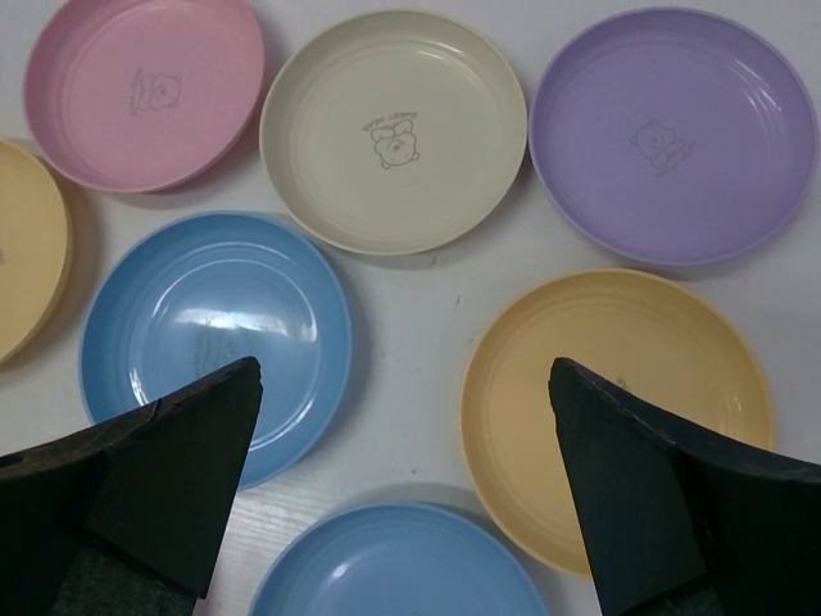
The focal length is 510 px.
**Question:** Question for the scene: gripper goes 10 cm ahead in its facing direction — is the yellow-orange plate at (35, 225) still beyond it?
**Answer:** yep

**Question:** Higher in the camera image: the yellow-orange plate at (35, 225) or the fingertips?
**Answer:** the yellow-orange plate at (35, 225)

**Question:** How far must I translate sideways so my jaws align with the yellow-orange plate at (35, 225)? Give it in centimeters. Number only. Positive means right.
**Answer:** -30.7

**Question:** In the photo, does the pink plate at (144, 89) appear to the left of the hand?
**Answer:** yep

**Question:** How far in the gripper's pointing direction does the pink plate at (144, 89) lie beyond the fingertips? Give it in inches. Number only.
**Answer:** 12.6

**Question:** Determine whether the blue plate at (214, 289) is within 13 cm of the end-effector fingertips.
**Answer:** nope

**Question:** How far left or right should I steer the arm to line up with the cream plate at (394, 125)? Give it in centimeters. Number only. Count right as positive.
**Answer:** -1.7

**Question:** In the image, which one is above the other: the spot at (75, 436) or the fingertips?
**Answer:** the fingertips

